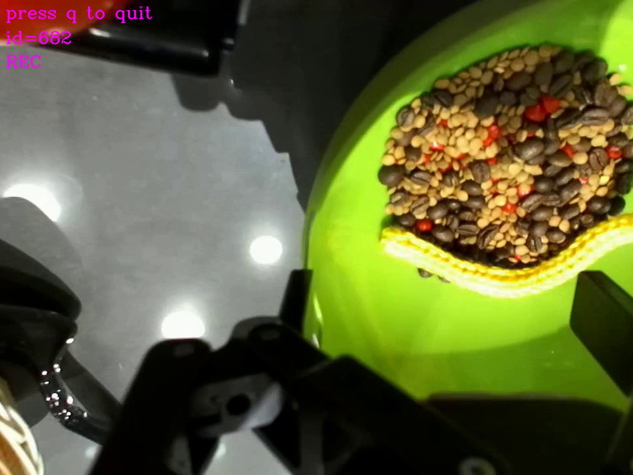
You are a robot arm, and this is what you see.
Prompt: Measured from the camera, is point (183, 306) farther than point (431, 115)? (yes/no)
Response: yes

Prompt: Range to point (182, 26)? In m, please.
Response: 0.118 m

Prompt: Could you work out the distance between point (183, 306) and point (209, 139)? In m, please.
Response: 0.100 m

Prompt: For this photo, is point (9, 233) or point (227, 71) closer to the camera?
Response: point (227, 71)

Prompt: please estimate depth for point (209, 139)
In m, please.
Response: 0.216 m

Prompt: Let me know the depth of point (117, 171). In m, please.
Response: 0.223 m

